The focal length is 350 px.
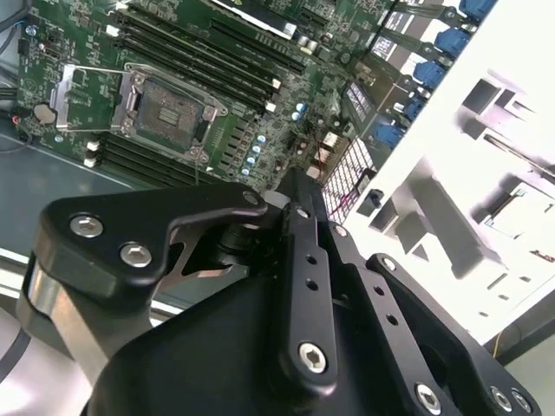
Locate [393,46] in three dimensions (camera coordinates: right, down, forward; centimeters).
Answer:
(10.4, -14.2, 30.3)

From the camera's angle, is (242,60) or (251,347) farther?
(242,60)

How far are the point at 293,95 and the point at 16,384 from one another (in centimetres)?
42.7

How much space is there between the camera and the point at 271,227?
0.394ft

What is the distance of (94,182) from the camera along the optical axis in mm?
359

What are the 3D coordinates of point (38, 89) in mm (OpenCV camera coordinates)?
(-232, -113, 332)

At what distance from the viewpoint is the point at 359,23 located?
0.292 meters

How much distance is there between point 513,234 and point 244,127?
33.6cm

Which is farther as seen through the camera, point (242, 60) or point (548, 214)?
point (548, 214)

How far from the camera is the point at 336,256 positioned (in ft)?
0.368

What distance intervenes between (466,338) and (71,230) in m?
0.103

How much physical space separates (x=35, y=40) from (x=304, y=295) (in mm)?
363

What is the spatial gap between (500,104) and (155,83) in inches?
12.79

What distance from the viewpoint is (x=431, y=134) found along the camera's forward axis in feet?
0.613

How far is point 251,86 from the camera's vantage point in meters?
0.322

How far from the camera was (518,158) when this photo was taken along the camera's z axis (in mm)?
365

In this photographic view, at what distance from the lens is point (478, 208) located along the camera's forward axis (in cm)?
39.9

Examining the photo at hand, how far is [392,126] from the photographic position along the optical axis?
0.214 m

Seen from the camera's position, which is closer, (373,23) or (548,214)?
(373,23)

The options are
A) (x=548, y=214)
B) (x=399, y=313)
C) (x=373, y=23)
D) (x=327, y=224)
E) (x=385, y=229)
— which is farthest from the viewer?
(x=548, y=214)

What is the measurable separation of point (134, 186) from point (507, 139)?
39.1 centimetres

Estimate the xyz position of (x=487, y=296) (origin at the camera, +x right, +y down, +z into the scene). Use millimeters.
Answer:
(301, 130, 483)

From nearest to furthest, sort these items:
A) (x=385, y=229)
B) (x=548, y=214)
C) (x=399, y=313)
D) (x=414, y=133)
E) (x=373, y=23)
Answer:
(x=399, y=313) < (x=414, y=133) < (x=373, y=23) < (x=385, y=229) < (x=548, y=214)
